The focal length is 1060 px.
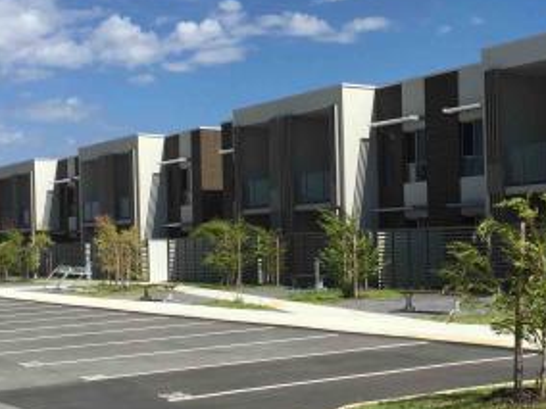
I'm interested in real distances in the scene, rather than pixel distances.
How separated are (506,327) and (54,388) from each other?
258 inches

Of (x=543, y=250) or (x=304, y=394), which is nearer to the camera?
(x=543, y=250)

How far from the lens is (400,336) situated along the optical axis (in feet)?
64.5

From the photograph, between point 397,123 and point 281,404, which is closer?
point 281,404

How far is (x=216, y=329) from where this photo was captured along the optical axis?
23353 millimetres

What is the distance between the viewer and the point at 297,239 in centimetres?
4139

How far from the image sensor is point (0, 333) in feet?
79.9

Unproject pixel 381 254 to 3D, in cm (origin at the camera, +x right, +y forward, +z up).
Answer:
(366, 3568, -169)

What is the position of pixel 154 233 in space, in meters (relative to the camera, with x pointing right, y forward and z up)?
(-6.22, 57.30, -1.55)

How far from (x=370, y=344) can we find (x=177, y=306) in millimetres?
13527

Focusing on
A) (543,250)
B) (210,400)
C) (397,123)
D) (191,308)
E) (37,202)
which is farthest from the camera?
(37,202)

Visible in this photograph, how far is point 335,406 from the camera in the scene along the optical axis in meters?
11.9

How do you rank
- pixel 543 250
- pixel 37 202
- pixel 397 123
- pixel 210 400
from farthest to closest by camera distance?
pixel 37 202
pixel 397 123
pixel 210 400
pixel 543 250

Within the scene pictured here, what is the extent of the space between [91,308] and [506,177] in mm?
13602

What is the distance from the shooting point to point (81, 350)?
19.7 metres

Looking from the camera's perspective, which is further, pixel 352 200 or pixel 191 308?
pixel 352 200

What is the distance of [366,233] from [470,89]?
6.31 m

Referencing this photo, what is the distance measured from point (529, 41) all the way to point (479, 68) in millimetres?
3681

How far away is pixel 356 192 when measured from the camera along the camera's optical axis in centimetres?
4097

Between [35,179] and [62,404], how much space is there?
58.5 metres

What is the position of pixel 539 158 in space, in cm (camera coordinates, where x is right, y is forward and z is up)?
(827, 3249, 145)

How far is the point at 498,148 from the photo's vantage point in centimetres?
3331

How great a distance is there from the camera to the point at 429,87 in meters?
38.2
